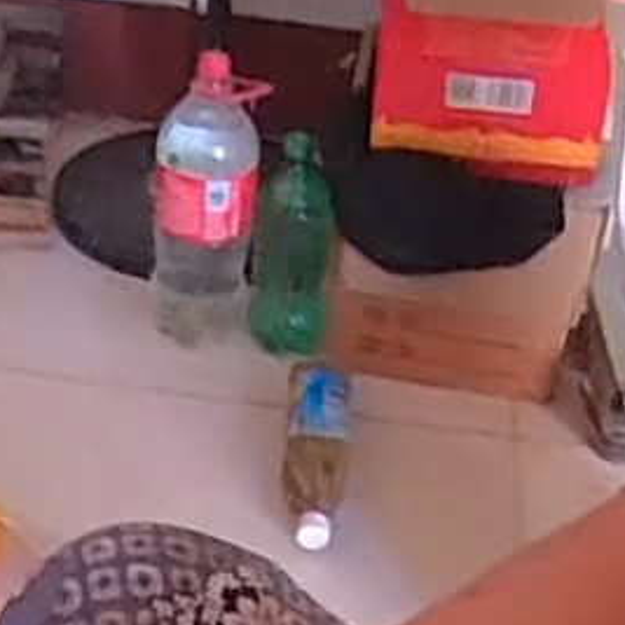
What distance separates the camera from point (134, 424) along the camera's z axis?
1.376 metres

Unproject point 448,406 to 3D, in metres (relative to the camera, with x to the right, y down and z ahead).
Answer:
(0.143, 0.098, 1.428)

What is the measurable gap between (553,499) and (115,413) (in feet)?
1.501

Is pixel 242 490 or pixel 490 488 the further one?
pixel 490 488

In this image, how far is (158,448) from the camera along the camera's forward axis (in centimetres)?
134.7

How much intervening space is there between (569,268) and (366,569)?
15.61 inches

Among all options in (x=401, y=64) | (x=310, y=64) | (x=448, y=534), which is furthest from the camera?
(x=310, y=64)

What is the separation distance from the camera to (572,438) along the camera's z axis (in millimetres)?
1405

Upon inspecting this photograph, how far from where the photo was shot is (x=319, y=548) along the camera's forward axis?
1.219 m

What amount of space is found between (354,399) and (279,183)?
238 mm

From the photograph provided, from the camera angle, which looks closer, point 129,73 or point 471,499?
point 471,499

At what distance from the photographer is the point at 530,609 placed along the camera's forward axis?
1.168ft

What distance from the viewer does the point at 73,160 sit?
166.5cm

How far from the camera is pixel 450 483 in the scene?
140.6 centimetres

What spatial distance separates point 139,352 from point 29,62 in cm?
53.0

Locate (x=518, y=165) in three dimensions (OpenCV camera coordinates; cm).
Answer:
(20.4, -14.6, 133.4)

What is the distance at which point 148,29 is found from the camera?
6.248 feet

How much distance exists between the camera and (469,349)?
1.456 metres

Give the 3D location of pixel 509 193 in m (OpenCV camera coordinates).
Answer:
(0.196, -0.119, 1.341)

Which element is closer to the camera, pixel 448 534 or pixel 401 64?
pixel 401 64

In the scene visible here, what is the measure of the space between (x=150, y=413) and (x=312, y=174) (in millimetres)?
297

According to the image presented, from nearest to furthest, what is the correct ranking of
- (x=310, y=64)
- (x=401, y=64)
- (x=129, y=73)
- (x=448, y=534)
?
(x=401, y=64) < (x=448, y=534) < (x=310, y=64) < (x=129, y=73)

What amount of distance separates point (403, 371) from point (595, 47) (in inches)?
16.18
